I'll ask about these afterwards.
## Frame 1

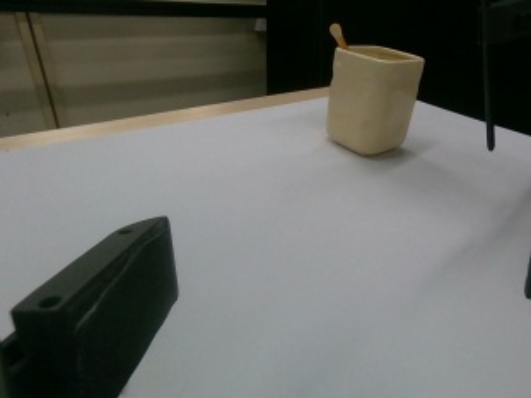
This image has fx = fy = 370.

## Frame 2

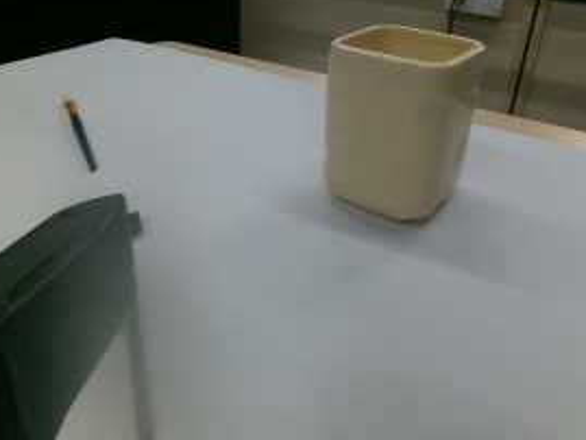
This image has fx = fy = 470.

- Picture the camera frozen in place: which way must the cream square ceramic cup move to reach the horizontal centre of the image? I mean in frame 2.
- left
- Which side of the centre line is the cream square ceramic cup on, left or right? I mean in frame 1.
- right
